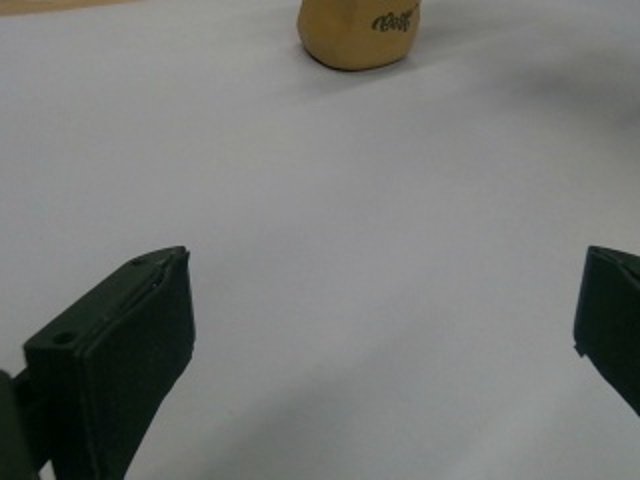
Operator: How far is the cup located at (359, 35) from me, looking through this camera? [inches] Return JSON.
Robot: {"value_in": 10.9}
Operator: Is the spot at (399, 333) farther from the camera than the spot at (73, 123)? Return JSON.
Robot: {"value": false}
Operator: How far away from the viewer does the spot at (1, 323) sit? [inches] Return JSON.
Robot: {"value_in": 5.9}
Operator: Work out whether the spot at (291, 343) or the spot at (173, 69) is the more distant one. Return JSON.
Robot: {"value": "spot at (173, 69)"}
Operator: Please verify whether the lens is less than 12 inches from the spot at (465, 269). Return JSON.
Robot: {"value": true}
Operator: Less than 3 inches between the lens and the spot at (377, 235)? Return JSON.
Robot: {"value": false}
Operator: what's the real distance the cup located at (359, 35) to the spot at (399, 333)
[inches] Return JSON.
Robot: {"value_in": 8.0}
